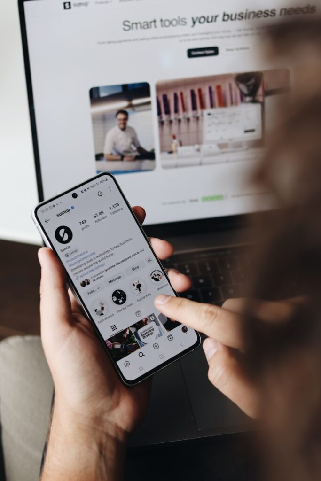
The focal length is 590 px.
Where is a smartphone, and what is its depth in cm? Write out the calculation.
Location: (114, 275)
Edge pixels: (69, 189), (160, 368)
Size in the image = √((160 − 69)² + (368 − 189)²) = 201 px
True size ≈ 15.0 cm
Depth = focal length × true size ÷ size in the image = 590 × 15.0 ÷ 201 = 44.0 cm
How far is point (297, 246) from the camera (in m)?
0.283
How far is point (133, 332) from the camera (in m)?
0.436
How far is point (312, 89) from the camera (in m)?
0.278
